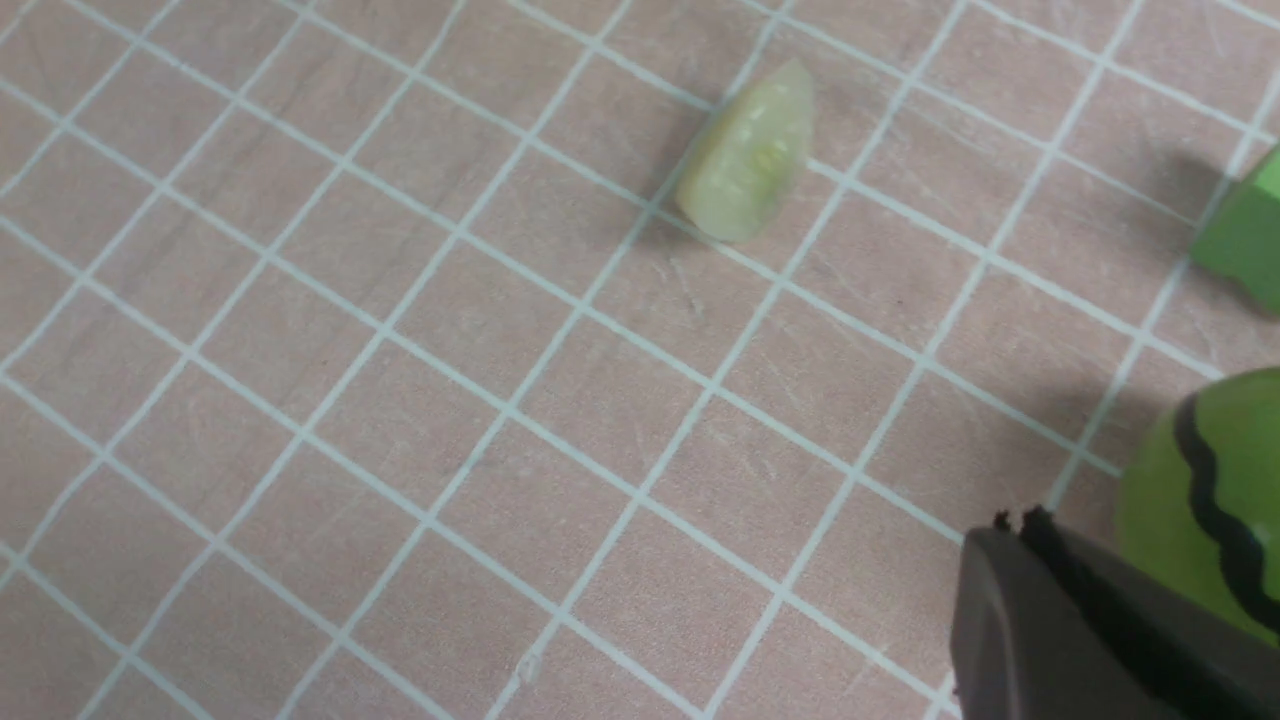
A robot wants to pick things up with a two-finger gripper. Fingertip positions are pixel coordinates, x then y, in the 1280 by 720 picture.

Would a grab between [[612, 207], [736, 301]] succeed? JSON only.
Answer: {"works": false, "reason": "slips"}

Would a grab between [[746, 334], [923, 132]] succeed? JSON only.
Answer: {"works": false, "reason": "misses"}

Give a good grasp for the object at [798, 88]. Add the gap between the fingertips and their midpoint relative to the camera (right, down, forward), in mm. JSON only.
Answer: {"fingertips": [[666, 259], [831, 81]], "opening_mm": 80, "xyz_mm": [29, -66, 286]}

